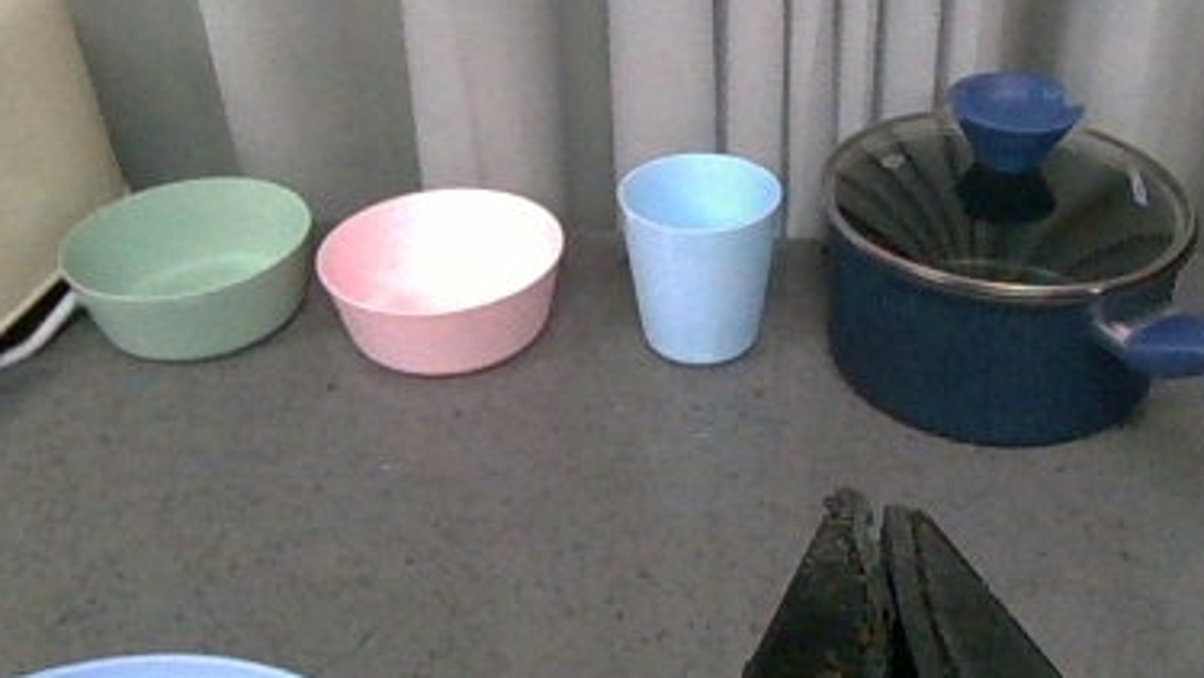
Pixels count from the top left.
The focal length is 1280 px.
Prompt: Need depth of the light blue cup from the camera. In inches, please. Format: JSON
Response: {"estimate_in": 22.6}

Prompt: How much is the width of the green bowl at x=136, y=268, in inches? Format: JSON
Response: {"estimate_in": 4.6}

Prompt: To pick up the small pink bowl at x=435, y=277, how wide is it across, in inches? Format: JSON
Response: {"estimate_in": 4.5}

Prompt: Need to know how long the light blue cup is before moving on. In inches, please. Format: JSON
Response: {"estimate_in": 4.1}

Prompt: The light blue cup — how wide is it in reality, in inches? Format: JSON
Response: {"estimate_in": 2.5}

